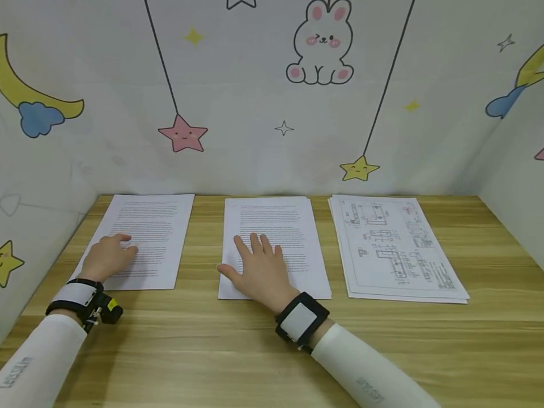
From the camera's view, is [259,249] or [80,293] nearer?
[80,293]

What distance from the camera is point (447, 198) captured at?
0.771 m

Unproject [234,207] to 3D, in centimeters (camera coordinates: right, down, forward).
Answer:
(-9.7, 1.0, 69.7)

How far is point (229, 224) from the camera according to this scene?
0.654 m

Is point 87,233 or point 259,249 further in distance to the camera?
point 87,233

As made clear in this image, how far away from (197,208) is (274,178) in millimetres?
216

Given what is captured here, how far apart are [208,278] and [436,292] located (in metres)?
0.435

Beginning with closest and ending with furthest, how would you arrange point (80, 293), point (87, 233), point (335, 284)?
point (80, 293) < point (335, 284) < point (87, 233)

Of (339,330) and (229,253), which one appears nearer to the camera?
(339,330)

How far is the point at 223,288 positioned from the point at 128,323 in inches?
6.91

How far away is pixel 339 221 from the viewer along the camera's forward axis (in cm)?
67.7

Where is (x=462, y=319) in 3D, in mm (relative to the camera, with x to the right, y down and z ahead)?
(332, 225, 513)

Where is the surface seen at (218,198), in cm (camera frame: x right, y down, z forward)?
(-14.4, -1.6, 73.3)

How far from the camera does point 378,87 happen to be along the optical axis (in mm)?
521

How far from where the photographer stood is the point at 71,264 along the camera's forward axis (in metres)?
0.552

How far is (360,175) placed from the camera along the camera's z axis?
0.694 m

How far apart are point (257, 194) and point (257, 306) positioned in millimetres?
356

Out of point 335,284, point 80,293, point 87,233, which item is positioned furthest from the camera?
point 87,233

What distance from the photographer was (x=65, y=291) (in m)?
0.382

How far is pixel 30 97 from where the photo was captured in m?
0.512

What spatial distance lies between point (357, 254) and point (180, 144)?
1.535 ft

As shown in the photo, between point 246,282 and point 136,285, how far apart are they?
9.46 inches

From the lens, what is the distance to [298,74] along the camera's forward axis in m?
0.515
